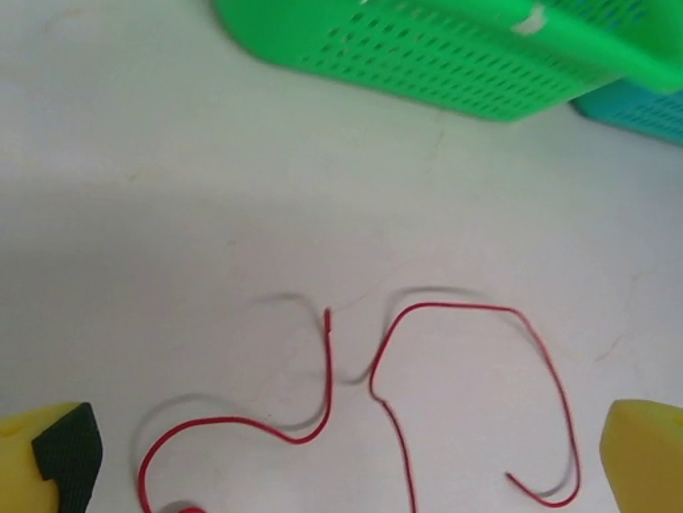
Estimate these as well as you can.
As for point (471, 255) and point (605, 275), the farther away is point (605, 275).
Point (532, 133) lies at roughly thirteen inches from the camera.
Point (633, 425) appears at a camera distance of three inches.
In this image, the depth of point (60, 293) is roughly six inches.
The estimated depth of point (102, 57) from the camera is eight inches.
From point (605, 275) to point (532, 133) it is four inches.
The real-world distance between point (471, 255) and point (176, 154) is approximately six inches.
